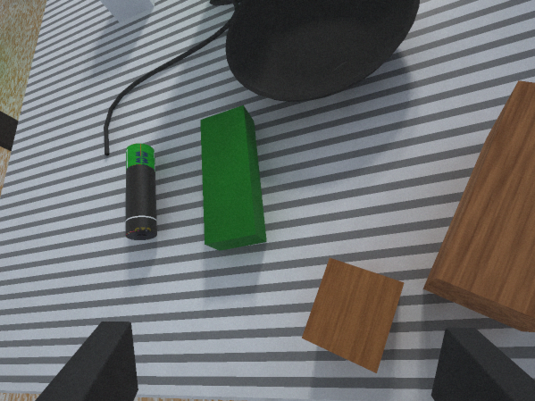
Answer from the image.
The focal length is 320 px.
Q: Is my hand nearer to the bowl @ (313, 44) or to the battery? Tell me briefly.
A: The battery is closer.
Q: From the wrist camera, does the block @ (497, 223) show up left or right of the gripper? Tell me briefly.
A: It's right for the block @ (497, 223).
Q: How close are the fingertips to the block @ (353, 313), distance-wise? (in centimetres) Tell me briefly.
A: Close to 5.3 cm.
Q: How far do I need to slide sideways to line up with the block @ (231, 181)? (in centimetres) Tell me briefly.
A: Estimate: 2.3 cm left.
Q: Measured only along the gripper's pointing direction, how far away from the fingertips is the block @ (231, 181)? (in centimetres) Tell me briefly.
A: 12.1 cm ahead.
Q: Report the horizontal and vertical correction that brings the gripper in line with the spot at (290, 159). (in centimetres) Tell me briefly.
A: Slide 1.5 cm right and 4.0 cm up.
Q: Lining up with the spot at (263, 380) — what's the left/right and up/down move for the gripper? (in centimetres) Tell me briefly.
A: About 0.4 cm left and 7.1 cm down.
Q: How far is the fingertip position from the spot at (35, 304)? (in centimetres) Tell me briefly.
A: Close to 24.9 cm.
